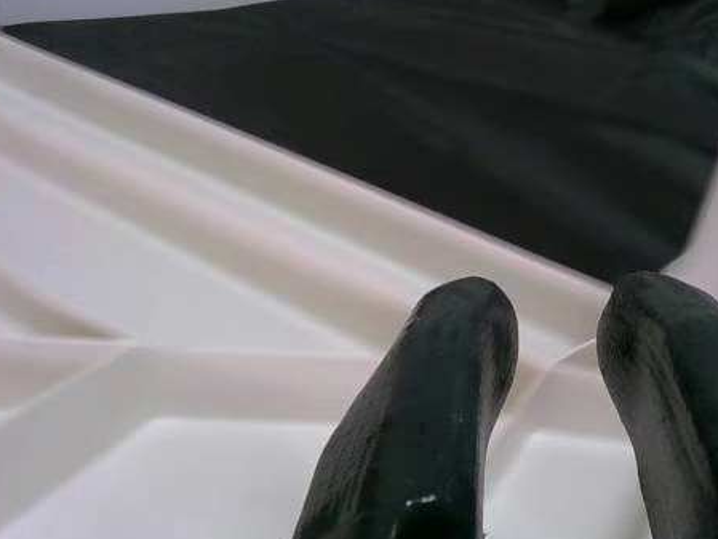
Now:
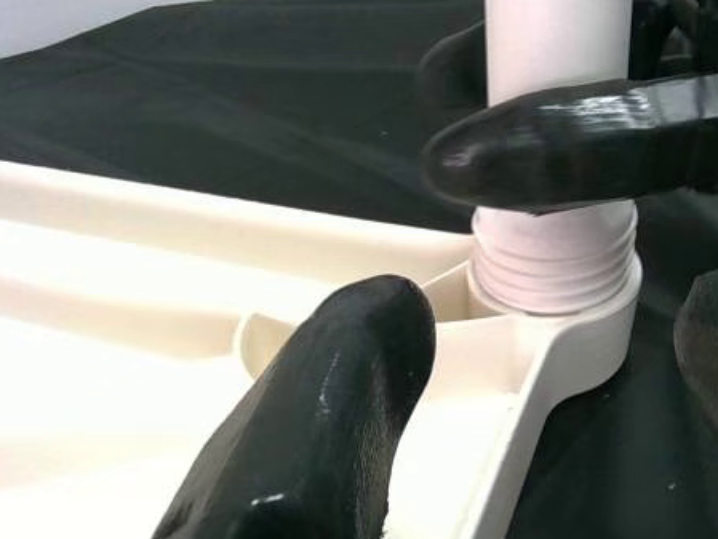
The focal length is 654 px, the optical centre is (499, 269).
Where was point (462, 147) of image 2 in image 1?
moved
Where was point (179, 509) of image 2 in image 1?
on the gripper
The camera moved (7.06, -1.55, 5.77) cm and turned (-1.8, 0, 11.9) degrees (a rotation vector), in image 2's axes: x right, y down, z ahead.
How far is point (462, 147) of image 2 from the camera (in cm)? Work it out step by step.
Match in image 1: it moved, so can't triangulate
Depth ~ 13.8 cm
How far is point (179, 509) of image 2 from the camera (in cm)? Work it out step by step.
Match in image 1: it moves with the camera, so can't triangulate
Depth ~ 6.0 cm
